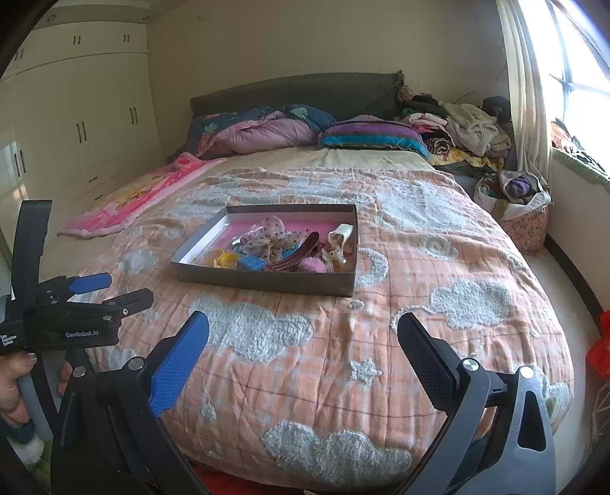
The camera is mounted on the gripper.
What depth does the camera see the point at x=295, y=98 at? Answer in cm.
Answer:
184.0
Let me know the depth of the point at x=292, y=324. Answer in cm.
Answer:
28.3
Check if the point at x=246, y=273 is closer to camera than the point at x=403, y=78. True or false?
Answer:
true
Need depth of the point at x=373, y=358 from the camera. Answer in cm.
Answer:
22.8
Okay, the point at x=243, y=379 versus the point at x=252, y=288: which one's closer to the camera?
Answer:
point at x=243, y=379
